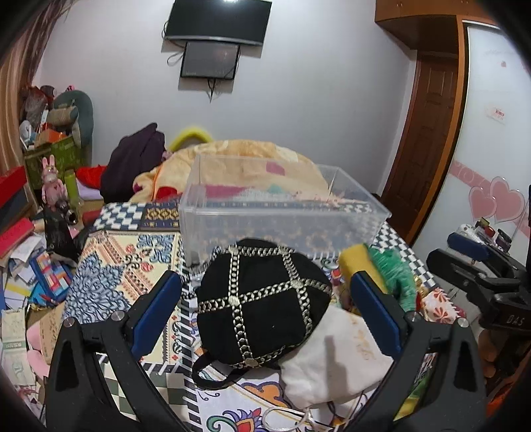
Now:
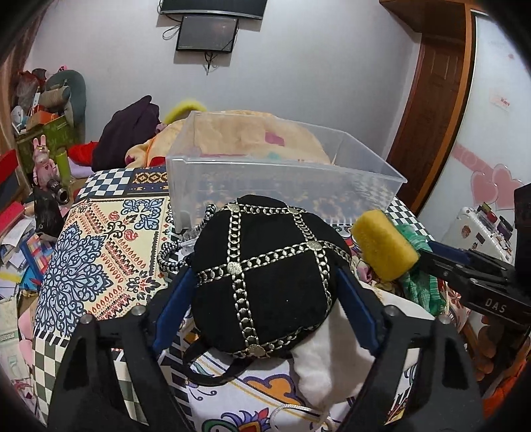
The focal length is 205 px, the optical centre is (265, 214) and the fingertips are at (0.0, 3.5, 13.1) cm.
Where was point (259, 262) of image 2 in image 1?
[253, 297]
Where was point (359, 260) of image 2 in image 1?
[343, 289]
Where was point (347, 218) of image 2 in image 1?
[336, 250]
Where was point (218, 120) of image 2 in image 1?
[222, 150]
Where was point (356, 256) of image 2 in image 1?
[339, 286]
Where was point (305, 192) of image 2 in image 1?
[299, 228]
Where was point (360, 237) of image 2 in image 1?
[345, 269]
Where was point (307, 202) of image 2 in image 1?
[300, 238]
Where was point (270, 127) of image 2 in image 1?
[271, 158]
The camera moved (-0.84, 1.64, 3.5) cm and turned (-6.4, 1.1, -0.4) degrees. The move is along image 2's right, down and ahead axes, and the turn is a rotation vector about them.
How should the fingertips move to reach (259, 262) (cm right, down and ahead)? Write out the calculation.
In image 1: (253, 297)
Lens distortion: small
Without the rotation = (253, 297) rotated by (6.4, -1.1, 0.4) degrees = (249, 271)
Shift in x = 249 - 259 = -10 px
Pixels from centre = 249 - 265 = -16 px
Depth = (focal length · move right - pixels from centre · move ahead) / shift = (205 · (-0.84) - (-16) · 3.5) / (-10) = (-172.2 - (-56)) / (-10) = -116.2 / (-10) = 11.6 cm
Right of the camera = (x - centre x) · depth / focal length = (259 - 265) · 11.6 / 205 = -0.3 cm
Down from the camera = (y - centre y) · depth / focal length = (262 - 214) · 11.6 / 205 = 2.7 cm
Offset = (right, down, depth) - fingertips = (-0.3, 2.7, 11.6) - (0.0, 3.5, 13.1) = (-0.3, -0.8, -1.5) cm
Would closing now pinch that exact spot? maybe
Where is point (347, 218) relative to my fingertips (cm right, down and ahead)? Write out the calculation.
In image 1: (336, 250)
Lens distortion: too large to triangulate
Estimated depth ≈ 23.0 cm
Right of the camera ≈ 9.7 cm
Down from the camera ≈ 0.4 cm
Offset = (right, down, depth) - fingertips = (9.7, 0.4, 23.0) - (0.0, 3.5, 13.1) = (9.7, -3.1, 9.9) cm
Would closing now pinch that exact spot? no
